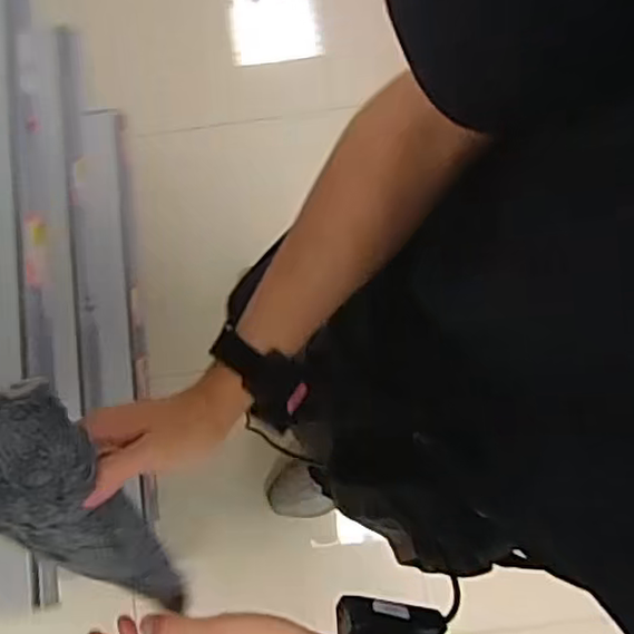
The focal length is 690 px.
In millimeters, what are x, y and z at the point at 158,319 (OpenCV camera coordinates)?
(-347, 5, 1437)

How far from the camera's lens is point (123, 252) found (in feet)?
4.659

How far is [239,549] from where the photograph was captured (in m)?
1.425

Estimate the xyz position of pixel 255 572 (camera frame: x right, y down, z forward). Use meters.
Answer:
(-0.136, 0.518, 1.407)

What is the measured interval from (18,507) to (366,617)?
0.248m

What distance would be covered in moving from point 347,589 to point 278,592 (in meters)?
0.141

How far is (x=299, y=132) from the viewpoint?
5.646ft

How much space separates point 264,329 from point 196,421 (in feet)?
0.258

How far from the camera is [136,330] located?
1.402m

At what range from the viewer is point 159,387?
1.410m

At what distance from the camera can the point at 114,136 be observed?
145.4 cm

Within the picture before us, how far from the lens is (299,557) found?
143.5 centimetres

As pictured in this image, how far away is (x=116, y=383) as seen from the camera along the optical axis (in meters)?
1.353

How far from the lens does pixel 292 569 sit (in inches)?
55.51

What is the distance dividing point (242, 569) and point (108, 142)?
94.8cm

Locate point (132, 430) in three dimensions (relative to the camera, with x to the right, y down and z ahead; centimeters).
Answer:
(-12.4, 7.5, 44.0)
